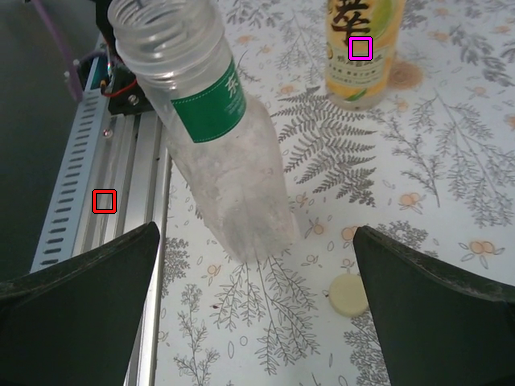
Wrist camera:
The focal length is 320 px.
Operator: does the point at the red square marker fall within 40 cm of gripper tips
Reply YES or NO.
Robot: YES
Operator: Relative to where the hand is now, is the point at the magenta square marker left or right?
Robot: right
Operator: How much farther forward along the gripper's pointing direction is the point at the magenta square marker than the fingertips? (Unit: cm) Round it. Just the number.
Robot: 18
